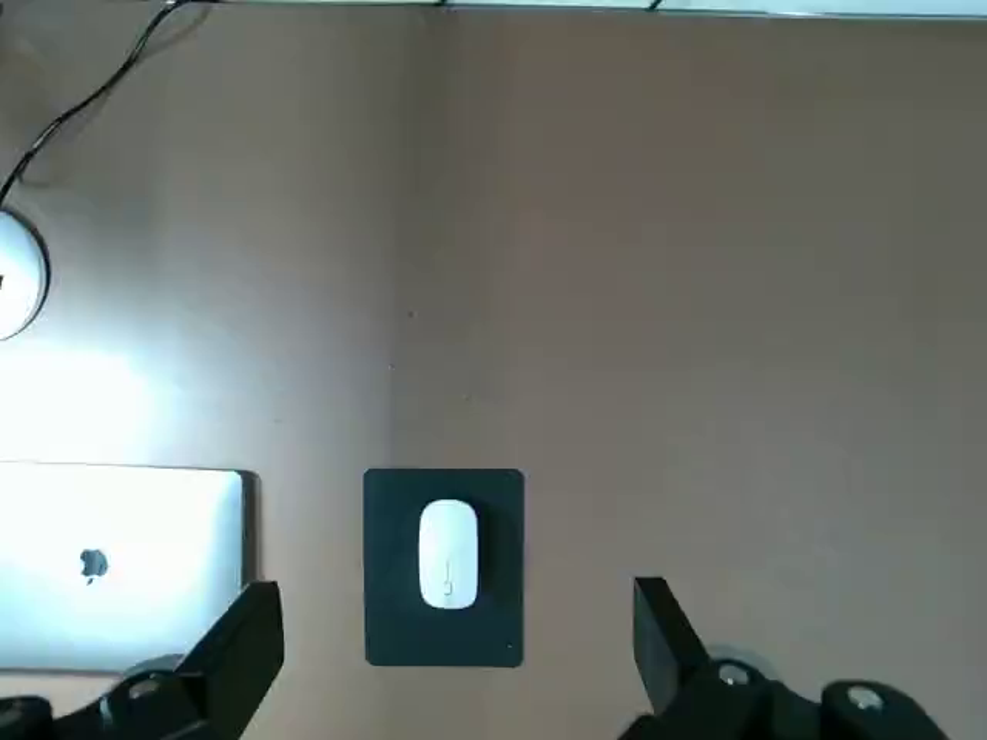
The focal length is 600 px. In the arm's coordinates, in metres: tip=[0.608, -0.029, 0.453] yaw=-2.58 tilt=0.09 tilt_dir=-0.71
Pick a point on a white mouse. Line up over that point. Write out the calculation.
White mouse: at (448, 532)
Spot straight below the gripper: (500, 412)
Gap right in the picture ≈ -0.051 m
Gap up in the picture ≈ -0.112 m
Picture right, in the arm's axes = (cos(yaw), sin(yaw)) = (cos(-2.58), sin(-2.58)) = (-0.846, -0.533)
Picture up, in the arm's axes = (-sin(yaw), cos(yaw)) = (0.533, -0.846)
Move = gap right · picture right + gap up · picture up = -0.051 · (-0.846, -0.533) + (-0.112) · (0.533, -0.846) = (-0.017, 0.122) m
New position = tip + move = (0.608, -0.029) + (-0.017, 0.122) = (0.591, 0.093) m
Distance to move = √((-0.017)² + 0.122²) = 0.123 m
Already lined up (within 0.02 m)? 0.123 ≥ 0.02, so no
